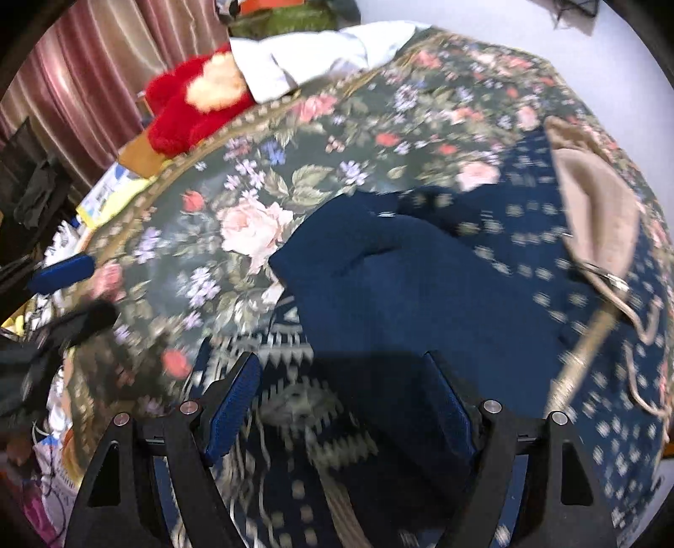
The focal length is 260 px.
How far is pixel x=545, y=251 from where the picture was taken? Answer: about 151 mm
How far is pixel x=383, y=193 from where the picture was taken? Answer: about 219 mm
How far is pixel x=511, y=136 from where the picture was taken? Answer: about 230 mm
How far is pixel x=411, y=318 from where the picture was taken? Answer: about 125 mm
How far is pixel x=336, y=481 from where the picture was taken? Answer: about 123 mm
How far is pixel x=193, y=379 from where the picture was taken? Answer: about 156 mm
